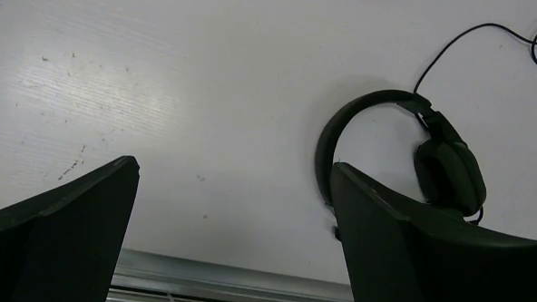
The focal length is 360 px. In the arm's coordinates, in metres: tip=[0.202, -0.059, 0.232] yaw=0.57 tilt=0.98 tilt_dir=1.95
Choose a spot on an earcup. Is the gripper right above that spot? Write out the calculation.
Earcup: pixel (449, 175)
Where the gripper would land: (180, 156)
Error right in the image ~ 0.280 m
Error up in the image ~ -0.018 m
Image right, in the arm's axes = (cos(yaw), sin(yaw)) = (cos(0.57), sin(0.57)) = (0.842, 0.540)
Image up, in the arm's axes = (-sin(yaw), cos(yaw)) = (-0.540, 0.842)
Move = error right * image right + error up * image up = 0.280 * (0.842, 0.540) + (-0.018) * (-0.540, 0.842) = (0.245, 0.136) m
Goal = tip + move = (0.202, -0.059) + (0.245, 0.136) = (0.447, 0.077) m
Length of the move = sqrt(0.245**2 + 0.136**2) = 0.280 m
Lined up (within 0.02 m)? 0.280 >= 0.02, so no
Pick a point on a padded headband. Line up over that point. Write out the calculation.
Padded headband: pixel (413, 102)
Where the gripper would land: (180, 156)
Error right in the image ~ 0.255 m
Error up in the image ~ 0.063 m
Image right, in the arm's axes = (cos(yaw), sin(yaw)) = (cos(0.57), sin(0.57)) = (0.842, 0.540)
Image up, in the arm's axes = (-sin(yaw), cos(yaw)) = (-0.540, 0.842)
Move = error right * image right + error up * image up = 0.255 * (0.842, 0.540) + 0.063 * (-0.540, 0.842) = (0.181, 0.191) m
Goal = tip + move = (0.202, -0.059) + (0.181, 0.191) = (0.383, 0.132) m
Length of the move = sqrt(0.181**2 + 0.191**2) = 0.263 m
Lined up before the move (within 0.02 m)? 0.263 >= 0.02, so no
